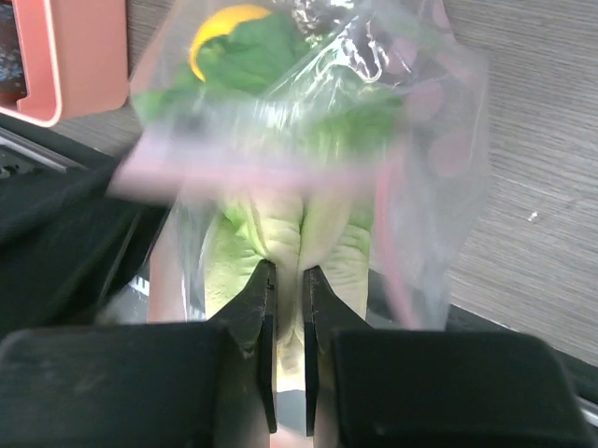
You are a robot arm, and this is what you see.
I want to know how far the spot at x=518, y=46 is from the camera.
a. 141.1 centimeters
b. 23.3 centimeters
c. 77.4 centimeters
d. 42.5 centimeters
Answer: b
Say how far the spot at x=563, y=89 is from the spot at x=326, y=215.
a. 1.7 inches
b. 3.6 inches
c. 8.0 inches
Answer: c
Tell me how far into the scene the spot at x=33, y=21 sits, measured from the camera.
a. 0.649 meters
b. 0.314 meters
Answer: b
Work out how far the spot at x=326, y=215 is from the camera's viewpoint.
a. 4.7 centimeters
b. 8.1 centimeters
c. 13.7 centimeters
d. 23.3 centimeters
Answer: c
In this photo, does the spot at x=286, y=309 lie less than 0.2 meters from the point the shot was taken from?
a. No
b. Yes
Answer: b
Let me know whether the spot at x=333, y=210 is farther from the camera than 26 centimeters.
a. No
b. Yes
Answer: a
